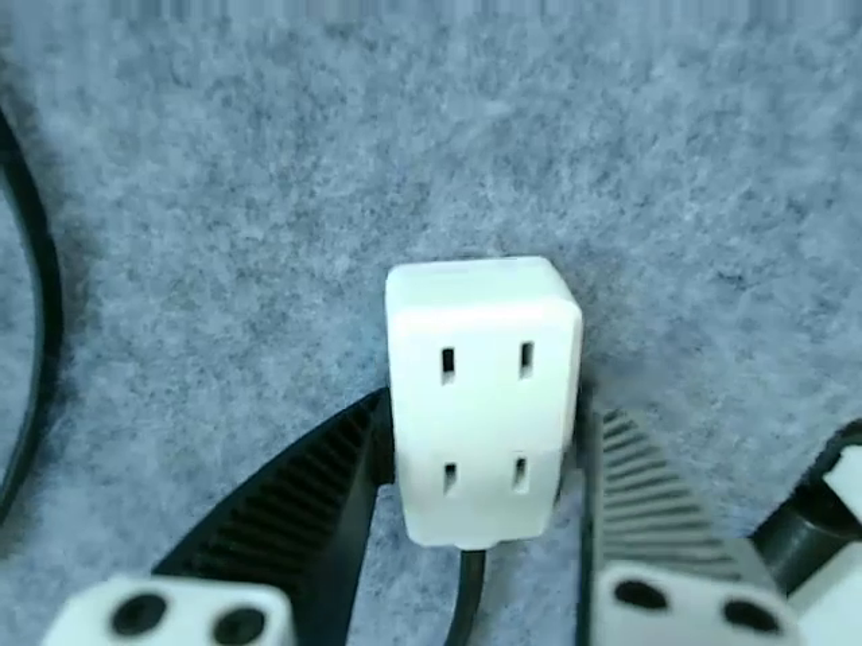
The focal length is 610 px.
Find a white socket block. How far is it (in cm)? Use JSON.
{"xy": [486, 333], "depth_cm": 9.6}
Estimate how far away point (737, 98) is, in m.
0.096
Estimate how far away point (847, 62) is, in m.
0.095
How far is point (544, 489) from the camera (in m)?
0.114
